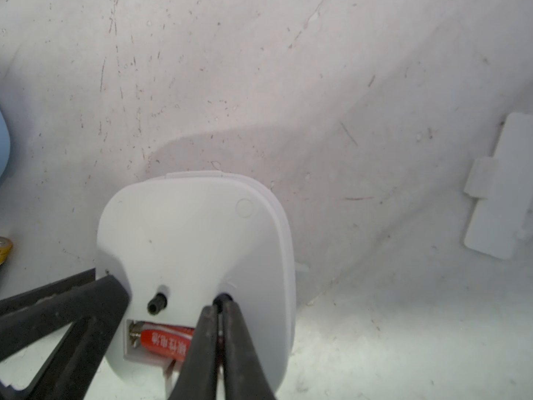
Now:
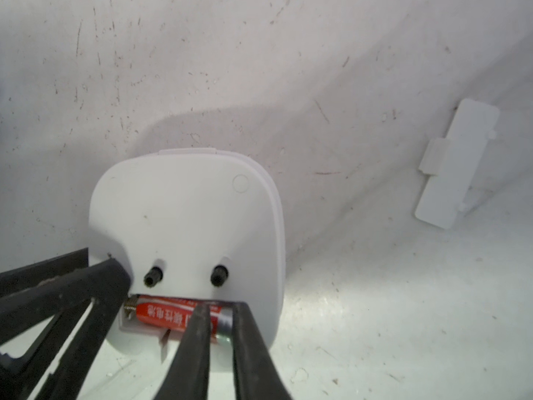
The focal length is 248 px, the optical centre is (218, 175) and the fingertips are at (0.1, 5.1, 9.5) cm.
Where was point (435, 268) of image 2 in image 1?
[494, 305]
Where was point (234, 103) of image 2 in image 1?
[255, 129]
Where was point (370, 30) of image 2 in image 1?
[396, 47]
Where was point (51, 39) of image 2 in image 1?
[78, 77]
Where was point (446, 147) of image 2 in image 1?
[495, 167]
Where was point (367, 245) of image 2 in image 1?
[410, 278]
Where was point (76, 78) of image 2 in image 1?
[100, 112]
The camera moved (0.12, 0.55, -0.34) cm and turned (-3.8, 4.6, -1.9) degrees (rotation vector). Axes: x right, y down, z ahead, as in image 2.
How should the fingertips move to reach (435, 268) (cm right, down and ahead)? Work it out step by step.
Same point in image 1: (494, 305)
Lens distortion: small
Without the rotation = (494, 305) rotated by (3.8, -4.6, 1.9) degrees = (442, 283)
Disparity in y = 283 - 268 = 15 px
Pixels from centre = 283 - 175 = 108 px
Depth = (focal length * move down - pixels from centre * move ahead) / disparity = (248 * 0.55 - 108 * (-0.34)) / 15 = (136.4 - (-36.72)) / 15 = 173.12 / 15 = 11.5 cm
Right of the camera: about 10.1 cm
Down from the camera: about 4.0 cm
Offset = (right, down, depth) - fingertips = (10.1, 4.0, 11.5) - (0.1, 5.1, 9.5) = (10.0, -1.1, 2.0) cm
Would the fingertips close on that exact spot? no
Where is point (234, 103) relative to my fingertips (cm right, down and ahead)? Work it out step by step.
Same point in image 1: (255, 129)
Lens distortion: small, but non-square pixels can throw off triangulation
Depth: about 14.0 cm
Right of the camera: about 0.9 cm
Down from the camera: about -3.8 cm
Offset = (right, down, depth) - fingertips = (0.9, -3.8, 14.0) - (0.1, 5.1, 9.5) = (0.8, -8.9, 4.5) cm
Would the fingertips close on that exact spot? no
